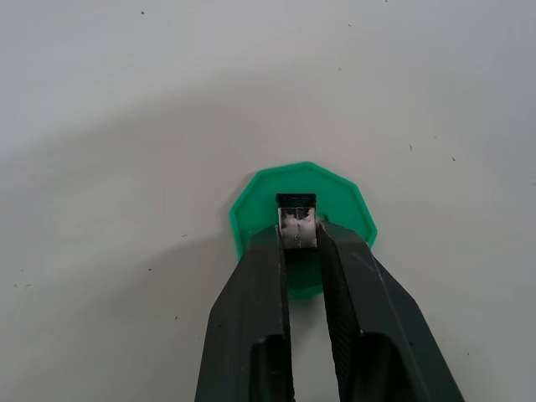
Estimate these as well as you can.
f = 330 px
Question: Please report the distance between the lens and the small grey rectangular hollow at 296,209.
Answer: 11 centimeters.

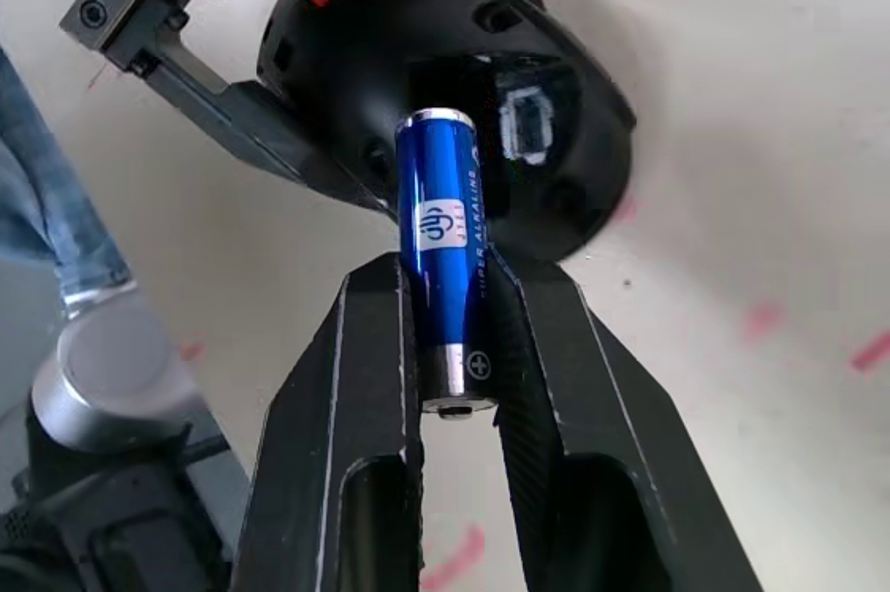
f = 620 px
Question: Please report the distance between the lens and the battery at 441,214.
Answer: 10 centimeters.

